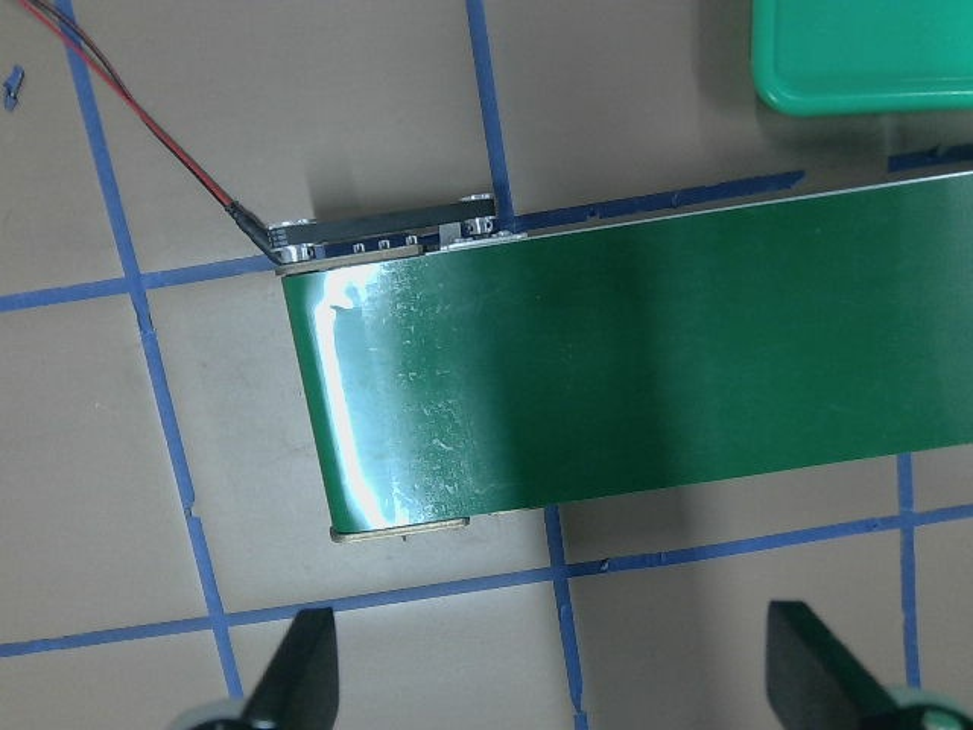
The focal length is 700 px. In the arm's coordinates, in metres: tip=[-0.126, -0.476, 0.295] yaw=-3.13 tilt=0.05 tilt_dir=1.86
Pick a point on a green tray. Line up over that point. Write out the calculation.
Green tray: pixel (829, 57)
Going straight down, the gripper lands at: (510, 405)
Error right in the image ~ 0.195 m
Error up in the image ~ 0.196 m
Image right, in the arm's axes = (cos(yaw), sin(yaw)) = (cos(-3.13), sin(-3.13)) = (-1.000, -0.012)
Image up, in the arm's axes = (-sin(yaw), cos(yaw)) = (0.012, -1.000)
Move = error right * image right + error up * image up = 0.195 * (-1.000, -0.012) + 0.196 * (0.012, -1.000) = (-0.193, -0.198) m
Goal = tip + move = (-0.126, -0.476) + (-0.193, -0.198) = (-0.319, -0.674) m
Distance to move = sqrt((-0.193)**2 + (-0.198)**2) = 0.277 m
Lined up to begin with (within 0.02 m)? 0.277 >= 0.02, so no
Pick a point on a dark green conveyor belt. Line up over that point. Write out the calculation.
Dark green conveyor belt: pixel (792, 333)
Going straight down, the gripper lands at: (510, 405)
Error right in the image ~ 0.153 m
Error up in the image ~ 0.037 m
Image right, in the arm's axes = (cos(yaw), sin(yaw)) = (cos(-3.13), sin(-3.13)) = (-1.000, -0.012)
Image up, in the arm's axes = (-sin(yaw), cos(yaw)) = (0.012, -1.000)
Move = error right * image right + error up * image up = 0.153 * (-1.000, -0.012) + 0.037 * (0.012, -1.000) = (-0.153, -0.039) m
Goal = tip + move = (-0.126, -0.476) + (-0.153, -0.039) = (-0.279, -0.515) m
Distance to move = sqrt((-0.153)**2 + (-0.039)**2) = 0.158 m
Lined up to begin with (within 0.02 m)? 0.158 >= 0.02, so no
